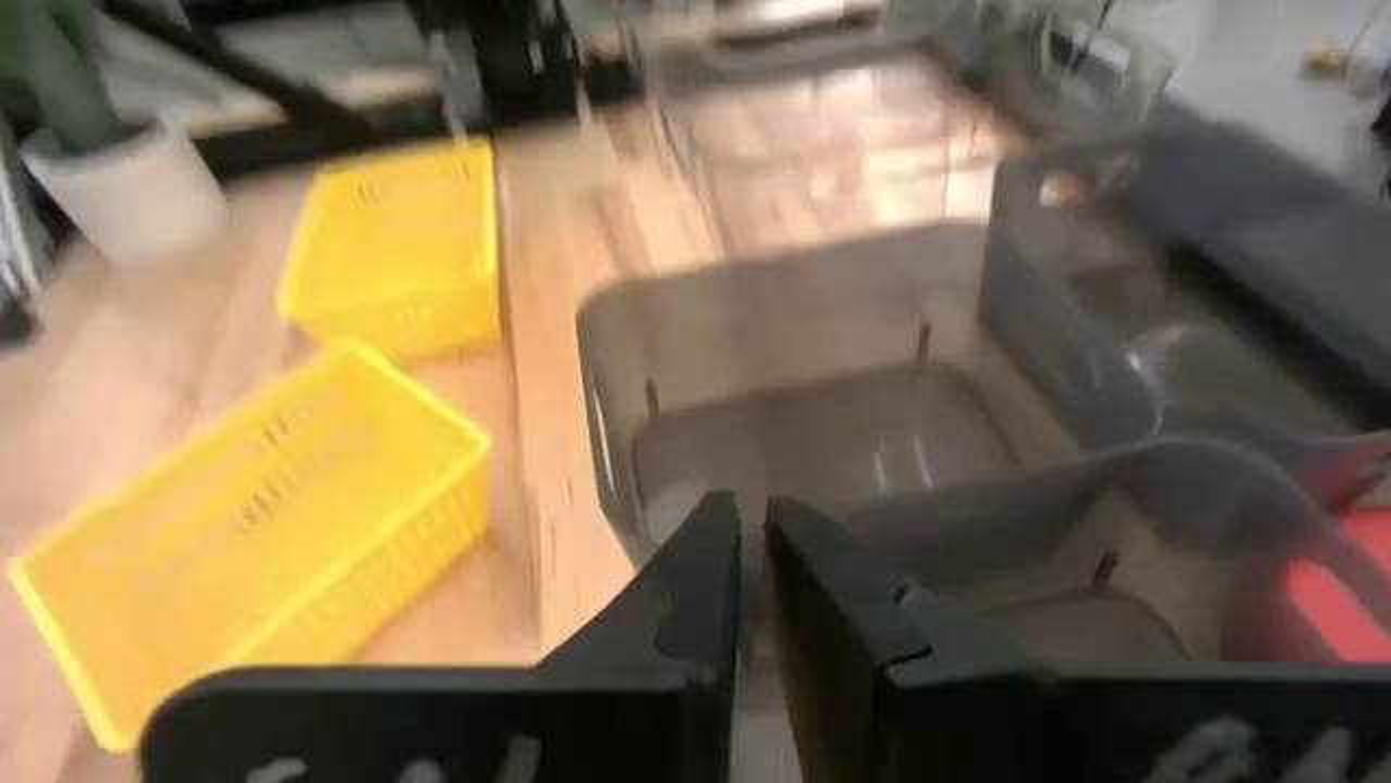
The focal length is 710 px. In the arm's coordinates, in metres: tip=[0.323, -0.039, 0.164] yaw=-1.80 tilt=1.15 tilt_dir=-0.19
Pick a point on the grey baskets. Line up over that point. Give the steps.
Grey baskets: at (870, 414)
Spot straight below the gripper: below the image
Gap right in the image ≈ 0.061 m
Gap up in the image ≈ 0.171 m
Image right, in the arm's axes = (cos(yaw), sin(yaw)) = (cos(-1.80), sin(-1.80)) = (-0.227, -0.974)
Image up, in the arm's axes = (-sin(yaw), cos(yaw)) = (0.974, -0.227)
Move = gap right × image right + gap up × image up = 0.061 × (-0.227, -0.974) + 0.171 × (0.974, -0.227) = (0.153, -0.098) m
Target = tip + move = (0.323, -0.039) + (0.153, -0.098) = (0.476, -0.137) m
Distance to move = √(0.153² + (-0.098)²) = 0.182 m
Lined up before moving (within 0.02 m)? 0.182 ≥ 0.02, so no
